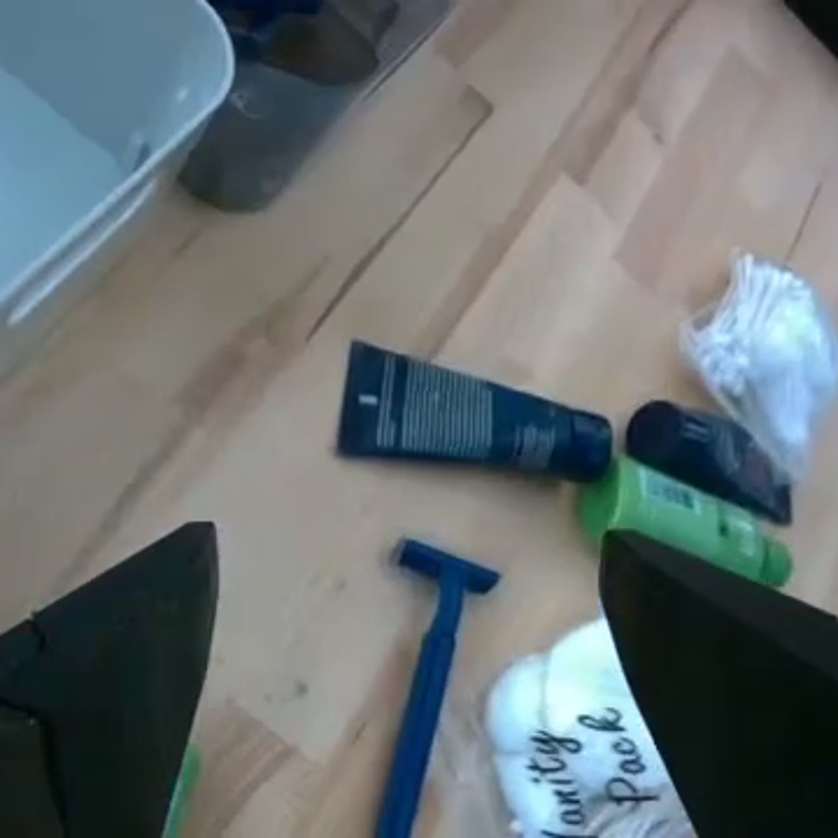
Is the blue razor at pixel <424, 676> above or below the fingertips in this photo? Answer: Below.
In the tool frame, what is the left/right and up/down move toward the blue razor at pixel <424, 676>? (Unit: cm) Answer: Right 1.6 centimeters, down 10.7 centimeters.
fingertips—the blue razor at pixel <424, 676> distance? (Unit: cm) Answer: About 15.3 centimeters.
